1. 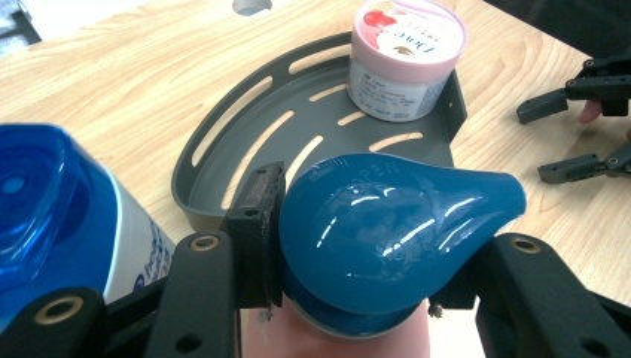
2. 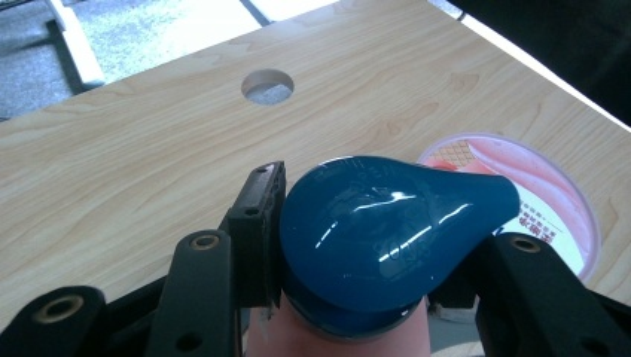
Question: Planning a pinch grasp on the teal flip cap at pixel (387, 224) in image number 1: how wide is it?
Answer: Approximately 51 millimetres.

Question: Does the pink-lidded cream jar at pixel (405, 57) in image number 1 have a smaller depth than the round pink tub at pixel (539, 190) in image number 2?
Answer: No.

